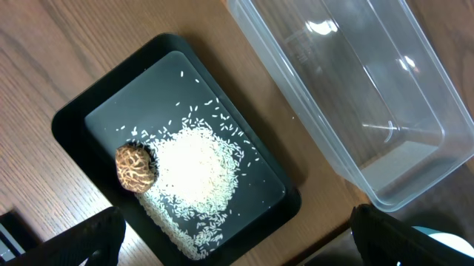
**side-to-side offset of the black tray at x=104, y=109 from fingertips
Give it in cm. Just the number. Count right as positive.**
-17.5

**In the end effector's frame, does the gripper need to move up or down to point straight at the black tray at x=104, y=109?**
down

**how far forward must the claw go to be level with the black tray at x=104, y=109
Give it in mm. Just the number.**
223

